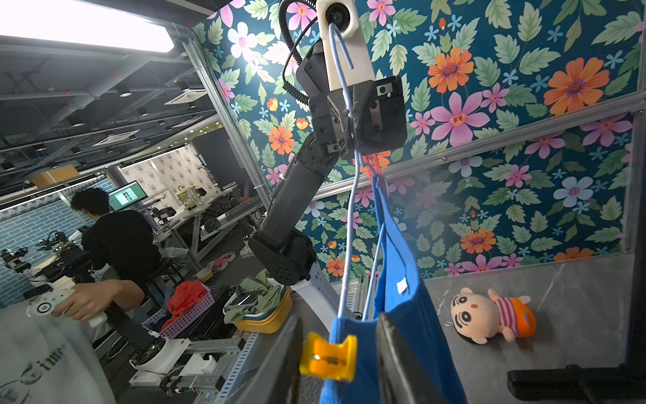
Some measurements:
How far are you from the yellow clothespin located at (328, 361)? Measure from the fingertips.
2.1 cm.

